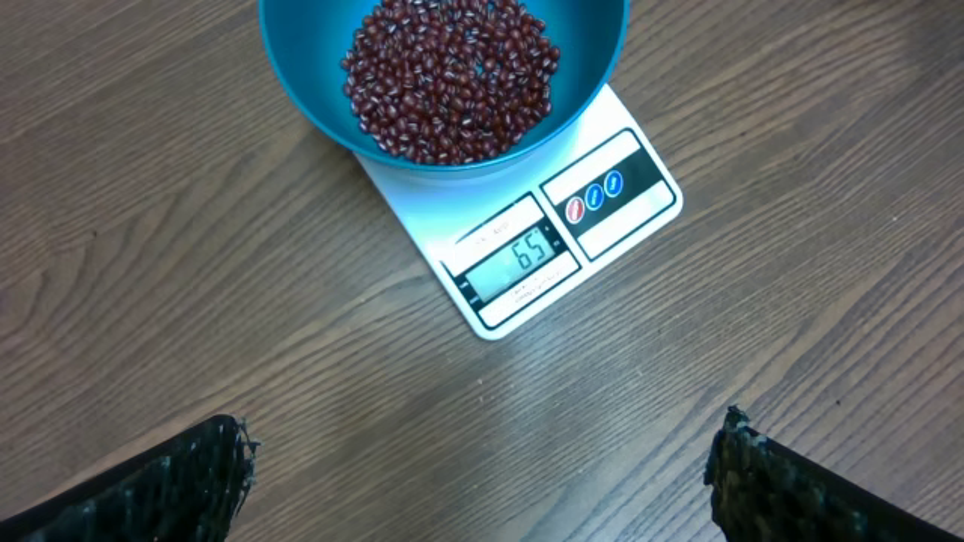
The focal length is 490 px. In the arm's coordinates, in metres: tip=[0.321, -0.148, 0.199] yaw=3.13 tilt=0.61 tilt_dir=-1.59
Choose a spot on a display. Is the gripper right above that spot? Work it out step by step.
Display: at (527, 253)
Where the gripper would land: (478, 379)
Error right in the image ≈ 0.028 m
Error up in the image ≈ 0.074 m
Image right, in the arm's axes = (cos(yaw), sin(yaw)) = (cos(3.13), sin(3.13)) = (-1.000, 0.012)
Image up, in the arm's axes = (-sin(yaw), cos(yaw)) = (-0.012, -1.000)
Move = error right × image right + error up × image up = 0.028 × (-1.000, 0.012) + 0.074 × (-0.012, -1.000) = (-0.029, -0.074) m
Target = tip + move = (0.321, -0.148) + (-0.029, -0.074) = (0.292, -0.222) m
Distance to move = √((-0.029)² + (-0.074)²) = 0.079 m
Lined up (within 0.02 m)? 0.079 ≥ 0.02, so no
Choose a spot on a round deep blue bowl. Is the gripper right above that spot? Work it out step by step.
Round deep blue bowl: at (309, 27)
Where the gripper would land: (478, 379)
Error right in the image ≈ -0.090 m
Error up in the image ≈ 0.182 m
Image right, in the arm's axes = (cos(yaw), sin(yaw)) = (cos(3.13), sin(3.13)) = (-1.000, 0.012)
Image up, in the arm's axes = (-sin(yaw), cos(yaw)) = (-0.012, -1.000)
Move = error right × image right + error up × image up = -0.090 × (-1.000, 0.012) + 0.182 × (-0.012, -1.000) = (0.088, -0.183) m
Target = tip + move = (0.321, -0.148) + (0.088, -0.183) = (0.409, -0.331) m
Distance to move = √(0.088² + (-0.183)²) = 0.203 m
Lined up (within 0.02 m)? 0.203 ≥ 0.02, so no
